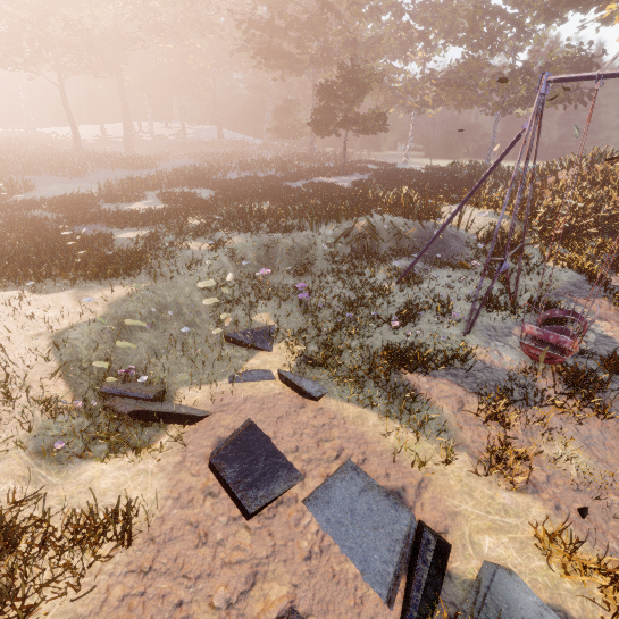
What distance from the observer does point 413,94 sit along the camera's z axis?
152ft

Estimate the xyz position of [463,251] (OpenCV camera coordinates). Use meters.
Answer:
(6.28, -2.39, 14.76)

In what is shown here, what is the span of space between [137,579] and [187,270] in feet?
27.0

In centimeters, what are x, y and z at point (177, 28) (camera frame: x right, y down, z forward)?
(-1756, -3739, 4634)

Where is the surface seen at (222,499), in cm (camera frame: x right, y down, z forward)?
(-135, 291, 574)

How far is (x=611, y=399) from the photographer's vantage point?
26.2ft

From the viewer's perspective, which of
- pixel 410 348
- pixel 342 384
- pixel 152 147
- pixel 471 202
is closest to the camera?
pixel 342 384

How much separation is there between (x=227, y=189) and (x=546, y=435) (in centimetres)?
2291

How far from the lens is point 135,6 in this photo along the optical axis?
42730mm

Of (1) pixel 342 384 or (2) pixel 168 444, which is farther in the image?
(1) pixel 342 384

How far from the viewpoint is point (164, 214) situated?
59.1 feet

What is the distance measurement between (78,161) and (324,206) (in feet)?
114

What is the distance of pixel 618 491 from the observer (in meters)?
5.99

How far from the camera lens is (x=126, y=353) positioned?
909cm

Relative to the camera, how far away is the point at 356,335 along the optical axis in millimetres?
9993

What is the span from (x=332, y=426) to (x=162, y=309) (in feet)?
18.8

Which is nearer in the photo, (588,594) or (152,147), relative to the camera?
(588,594)

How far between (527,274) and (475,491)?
9.89 meters

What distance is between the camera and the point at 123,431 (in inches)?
275

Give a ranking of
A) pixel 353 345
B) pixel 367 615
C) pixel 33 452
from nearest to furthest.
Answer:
pixel 367 615
pixel 33 452
pixel 353 345

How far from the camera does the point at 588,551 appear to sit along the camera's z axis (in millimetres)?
5080

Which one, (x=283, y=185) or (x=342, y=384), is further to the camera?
(x=283, y=185)

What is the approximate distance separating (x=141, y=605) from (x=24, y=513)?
7.96ft
